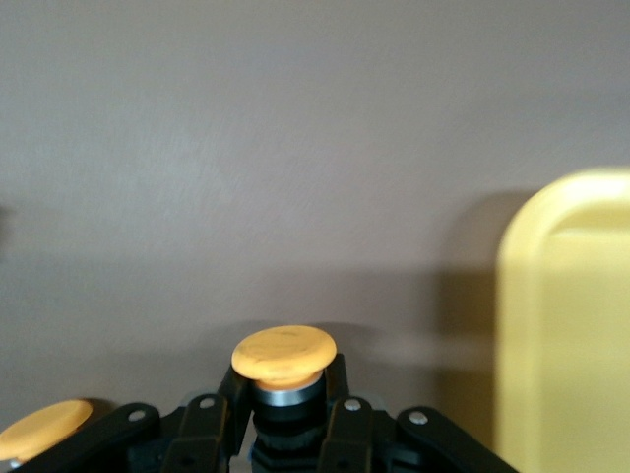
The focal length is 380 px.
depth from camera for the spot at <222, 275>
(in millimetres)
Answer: 193 millimetres.
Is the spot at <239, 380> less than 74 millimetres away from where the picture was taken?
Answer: No.
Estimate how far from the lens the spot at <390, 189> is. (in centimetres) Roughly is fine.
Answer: 19 centimetres.
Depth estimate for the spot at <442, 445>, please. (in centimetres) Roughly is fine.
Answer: 10 centimetres.
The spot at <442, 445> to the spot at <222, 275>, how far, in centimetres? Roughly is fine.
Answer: 13 centimetres.
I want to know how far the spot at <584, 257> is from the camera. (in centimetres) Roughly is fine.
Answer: 18 centimetres.
